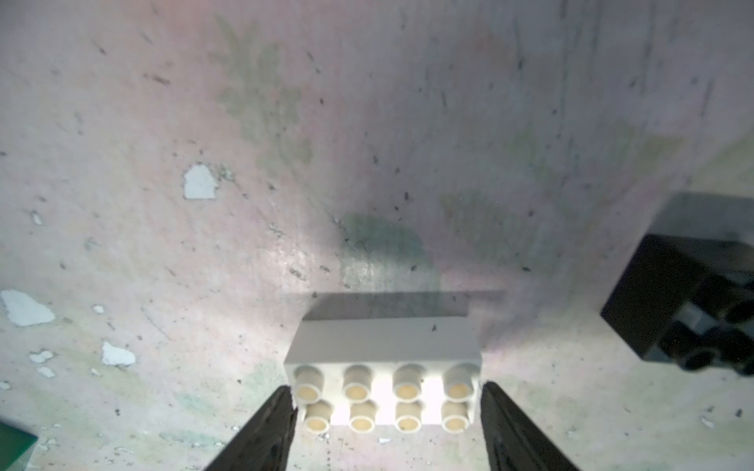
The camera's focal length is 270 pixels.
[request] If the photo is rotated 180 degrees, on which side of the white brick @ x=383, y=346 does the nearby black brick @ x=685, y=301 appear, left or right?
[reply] left
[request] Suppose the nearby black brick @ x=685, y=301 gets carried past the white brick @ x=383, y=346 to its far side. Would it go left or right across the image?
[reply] left
